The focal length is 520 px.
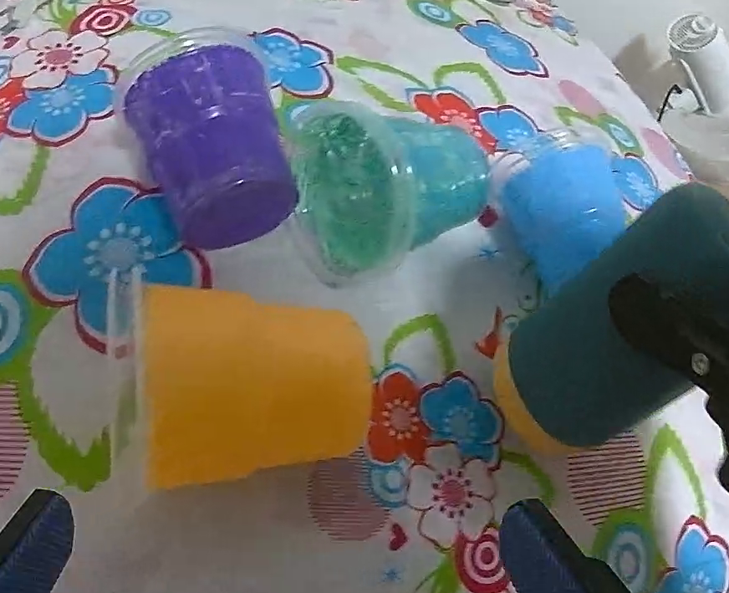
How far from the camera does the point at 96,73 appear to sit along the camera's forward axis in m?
0.270

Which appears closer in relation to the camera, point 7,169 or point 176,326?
point 176,326

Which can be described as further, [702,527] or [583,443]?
[702,527]

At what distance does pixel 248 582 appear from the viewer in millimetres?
160

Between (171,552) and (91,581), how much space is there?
0.033m

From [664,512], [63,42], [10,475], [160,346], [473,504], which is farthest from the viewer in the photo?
[63,42]

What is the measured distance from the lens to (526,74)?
400mm

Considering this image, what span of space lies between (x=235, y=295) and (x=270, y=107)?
10.2 centimetres

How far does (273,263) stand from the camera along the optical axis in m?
0.232

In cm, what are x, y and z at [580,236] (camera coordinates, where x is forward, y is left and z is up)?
(23.0, -10.4, 3.0)

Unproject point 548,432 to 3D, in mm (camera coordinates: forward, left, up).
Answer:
(179, -70, -49)

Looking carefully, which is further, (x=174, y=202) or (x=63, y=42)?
(x=63, y=42)

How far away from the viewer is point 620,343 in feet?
0.483

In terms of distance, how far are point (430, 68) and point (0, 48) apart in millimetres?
315

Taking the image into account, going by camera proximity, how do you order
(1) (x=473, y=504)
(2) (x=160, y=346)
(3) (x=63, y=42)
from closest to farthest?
(2) (x=160, y=346)
(1) (x=473, y=504)
(3) (x=63, y=42)

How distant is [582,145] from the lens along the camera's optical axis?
0.772ft

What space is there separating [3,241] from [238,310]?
144 mm

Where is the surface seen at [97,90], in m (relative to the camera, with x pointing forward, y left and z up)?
(0.262, 0.155, 0.129)

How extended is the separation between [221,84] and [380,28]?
0.764ft

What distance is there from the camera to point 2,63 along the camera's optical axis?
25.8 cm

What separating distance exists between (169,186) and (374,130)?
84 millimetres

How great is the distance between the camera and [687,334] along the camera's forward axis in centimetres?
11.4

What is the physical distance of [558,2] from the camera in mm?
657
